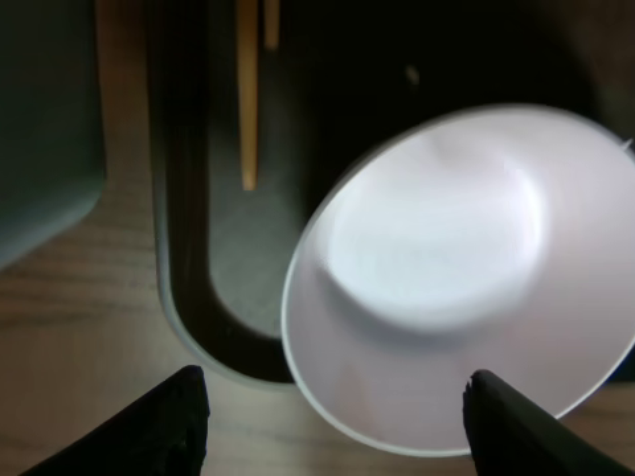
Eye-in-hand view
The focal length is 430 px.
Operator: Say the depth of the point at (147, 362). Reply in plain English.
Robot: That's 183 millimetres.
Operator: Say the depth of the point at (172, 308). Reply in plain English.
Robot: That's 155 millimetres.
Operator: Say the depth of the point at (413, 74). Reply in plain English.
Robot: That's 144 millimetres.
Operator: Say the depth of the point at (282, 122). Reply in plain English.
Robot: That's 147 millimetres.
Operator: Say the depth of the point at (439, 347). Reply in plain English.
Robot: That's 181 millimetres.
